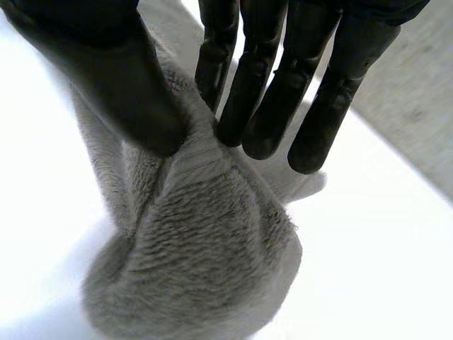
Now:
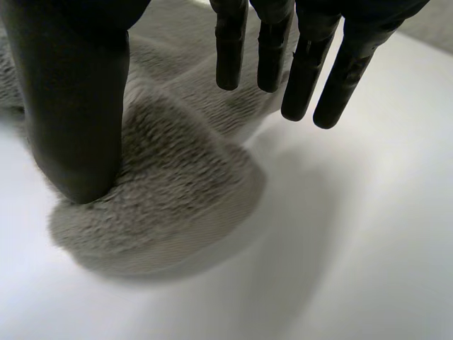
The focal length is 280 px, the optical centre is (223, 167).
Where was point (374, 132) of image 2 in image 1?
[370, 245]
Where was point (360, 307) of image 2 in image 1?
out of view
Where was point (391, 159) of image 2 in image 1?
[380, 275]
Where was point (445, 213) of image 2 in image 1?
out of view
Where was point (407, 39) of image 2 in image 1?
[405, 162]
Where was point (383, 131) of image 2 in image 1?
[377, 246]
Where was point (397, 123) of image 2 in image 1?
[389, 242]
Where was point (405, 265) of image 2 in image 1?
out of view
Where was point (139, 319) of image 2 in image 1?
out of view
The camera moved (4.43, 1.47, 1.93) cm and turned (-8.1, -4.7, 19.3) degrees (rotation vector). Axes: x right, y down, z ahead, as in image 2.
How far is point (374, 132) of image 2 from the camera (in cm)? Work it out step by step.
In image 1: (370, 245)
Lens distortion: small
Corrected for the turn = (370, 245) rotated by (8.1, 4.7, -19.3) degrees = (409, 149)
Shift in x = 409 − 374 = 35 px
Pixels from centre = 409 − 223 = 186 px
Depth = (focal length × move right − pixels from centre × move ahead) / shift = (280 × 4.43 − 186 × 1.93) / 35 = (1240.4 − 358.98) / 35 = 881.42 / 35 = 25.2 cm
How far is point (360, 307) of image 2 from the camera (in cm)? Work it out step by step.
In image 1: out of view, so can't triangulate
Estimated depth ≈ 14.4 cm
